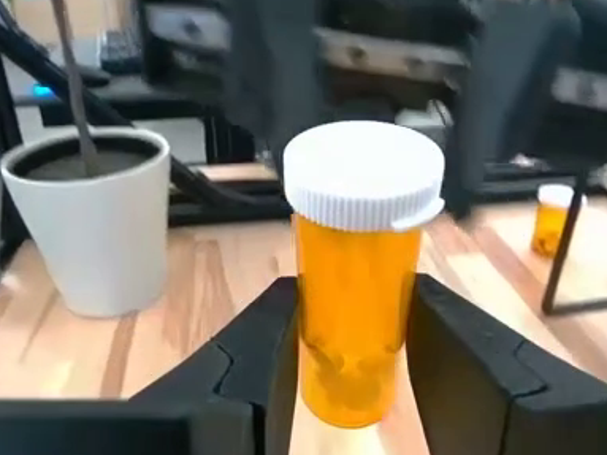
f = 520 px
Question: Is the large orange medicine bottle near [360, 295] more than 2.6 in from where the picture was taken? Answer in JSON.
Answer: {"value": true}

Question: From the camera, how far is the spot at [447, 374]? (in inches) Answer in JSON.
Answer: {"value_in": 2.9}

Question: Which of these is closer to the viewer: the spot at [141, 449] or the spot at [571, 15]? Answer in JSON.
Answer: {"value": "spot at [141, 449]"}

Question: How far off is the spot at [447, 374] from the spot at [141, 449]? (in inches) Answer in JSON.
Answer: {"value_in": 2.0}

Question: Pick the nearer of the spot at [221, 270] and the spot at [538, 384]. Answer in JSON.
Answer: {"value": "spot at [538, 384]"}

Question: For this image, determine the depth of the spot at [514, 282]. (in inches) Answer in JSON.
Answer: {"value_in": 20.0}

